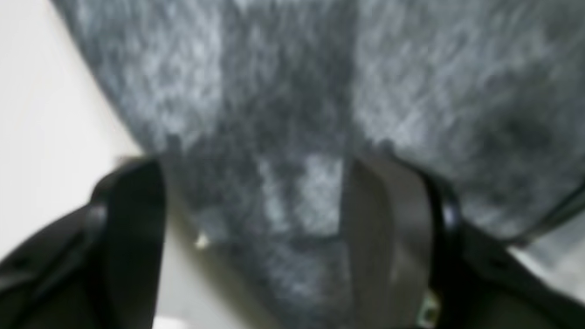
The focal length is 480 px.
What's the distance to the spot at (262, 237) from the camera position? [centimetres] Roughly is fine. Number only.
15
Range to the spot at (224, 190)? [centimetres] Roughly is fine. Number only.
16
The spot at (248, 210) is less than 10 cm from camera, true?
No
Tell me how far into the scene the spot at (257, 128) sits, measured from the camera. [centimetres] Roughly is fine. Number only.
16
